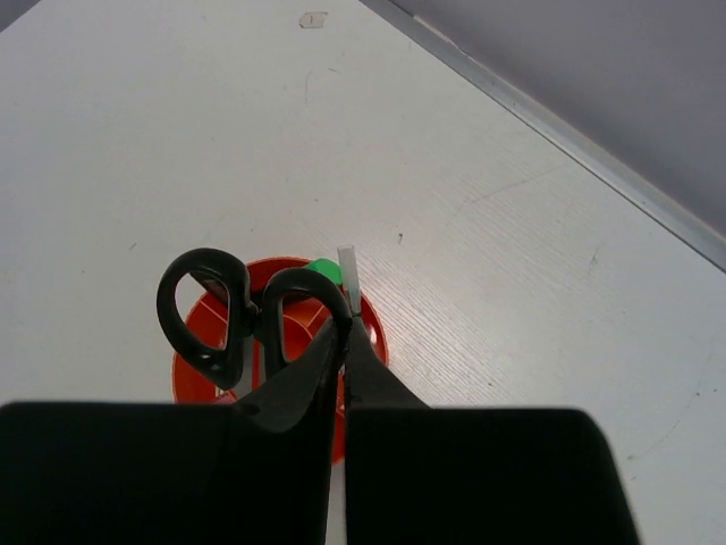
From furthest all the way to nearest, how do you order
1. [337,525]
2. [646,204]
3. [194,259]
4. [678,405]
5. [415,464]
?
[646,204] > [678,405] > [194,259] > [337,525] > [415,464]

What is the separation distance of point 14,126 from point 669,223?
2.205ft

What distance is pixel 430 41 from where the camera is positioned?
46.7cm

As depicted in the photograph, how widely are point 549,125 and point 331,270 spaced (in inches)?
11.30

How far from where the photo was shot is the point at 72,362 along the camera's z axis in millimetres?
408

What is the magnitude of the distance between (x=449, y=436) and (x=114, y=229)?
0.48m

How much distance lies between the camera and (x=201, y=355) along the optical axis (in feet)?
0.50

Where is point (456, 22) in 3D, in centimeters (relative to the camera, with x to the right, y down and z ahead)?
(9.6, -26.3, 45.1)

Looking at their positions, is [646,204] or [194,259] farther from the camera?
[646,204]

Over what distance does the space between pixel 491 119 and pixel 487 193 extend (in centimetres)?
7.9

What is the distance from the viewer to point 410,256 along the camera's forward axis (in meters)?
0.41

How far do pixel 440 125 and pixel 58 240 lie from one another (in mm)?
398

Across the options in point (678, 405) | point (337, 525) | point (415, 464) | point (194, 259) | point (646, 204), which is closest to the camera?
point (415, 464)

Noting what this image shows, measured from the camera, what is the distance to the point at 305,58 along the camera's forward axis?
469 mm

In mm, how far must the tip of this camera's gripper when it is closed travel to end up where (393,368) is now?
247

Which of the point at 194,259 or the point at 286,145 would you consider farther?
the point at 286,145

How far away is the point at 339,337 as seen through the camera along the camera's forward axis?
129 mm

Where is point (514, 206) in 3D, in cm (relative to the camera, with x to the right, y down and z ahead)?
(14.1, -6.8, 41.3)

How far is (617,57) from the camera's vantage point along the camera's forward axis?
0.34 m

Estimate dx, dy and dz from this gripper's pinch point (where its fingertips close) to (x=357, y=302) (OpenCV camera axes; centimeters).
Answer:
(0.3, -0.1, 14.6)

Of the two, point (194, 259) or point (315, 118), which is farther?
point (315, 118)

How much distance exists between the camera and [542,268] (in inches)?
15.65

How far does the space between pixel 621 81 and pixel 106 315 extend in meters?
0.50

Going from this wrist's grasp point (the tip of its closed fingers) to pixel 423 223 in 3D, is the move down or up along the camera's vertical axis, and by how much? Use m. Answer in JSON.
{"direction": "up", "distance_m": 0.069}

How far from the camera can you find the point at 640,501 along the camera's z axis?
13.66 inches

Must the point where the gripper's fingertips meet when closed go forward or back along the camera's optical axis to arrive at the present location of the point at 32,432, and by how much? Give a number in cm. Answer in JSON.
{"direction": "back", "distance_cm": 11.7}

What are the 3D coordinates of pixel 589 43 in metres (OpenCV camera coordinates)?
(0.182, -0.190, 0.354)
